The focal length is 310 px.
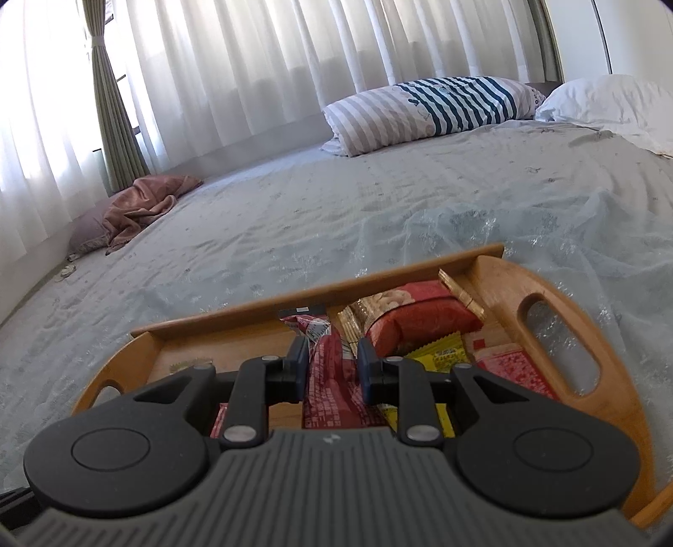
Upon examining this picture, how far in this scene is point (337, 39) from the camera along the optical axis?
1.18 metres

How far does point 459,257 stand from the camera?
0.26m

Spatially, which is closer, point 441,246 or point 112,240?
point 441,246

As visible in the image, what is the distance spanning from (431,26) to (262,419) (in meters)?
1.69

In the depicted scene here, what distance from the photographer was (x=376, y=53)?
1.21 m

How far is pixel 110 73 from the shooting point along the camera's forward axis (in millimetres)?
1062

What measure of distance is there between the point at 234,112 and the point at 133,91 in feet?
2.00

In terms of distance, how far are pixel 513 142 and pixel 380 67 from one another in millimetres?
867

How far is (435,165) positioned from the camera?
0.64 metres

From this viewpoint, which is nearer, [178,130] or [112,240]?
[112,240]

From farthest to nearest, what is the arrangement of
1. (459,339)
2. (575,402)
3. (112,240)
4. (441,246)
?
(112,240) → (441,246) → (459,339) → (575,402)

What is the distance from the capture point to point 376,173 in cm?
69.9

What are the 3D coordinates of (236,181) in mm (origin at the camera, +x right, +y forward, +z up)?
(-369, 1114, 326)

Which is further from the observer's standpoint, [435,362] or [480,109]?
[480,109]

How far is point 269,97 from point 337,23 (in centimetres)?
49.6

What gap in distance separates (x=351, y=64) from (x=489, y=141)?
84.9 cm

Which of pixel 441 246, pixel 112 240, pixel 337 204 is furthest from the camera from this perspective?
pixel 112 240

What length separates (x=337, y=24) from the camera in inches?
44.77

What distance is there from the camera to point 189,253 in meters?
0.53

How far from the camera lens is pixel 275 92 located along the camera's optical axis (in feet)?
4.33

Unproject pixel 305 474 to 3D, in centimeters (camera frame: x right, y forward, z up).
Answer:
(-0.5, 4.5, -3.5)

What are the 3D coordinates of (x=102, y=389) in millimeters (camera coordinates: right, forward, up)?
(-207, 208, -108)

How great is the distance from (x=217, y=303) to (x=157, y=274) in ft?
0.79
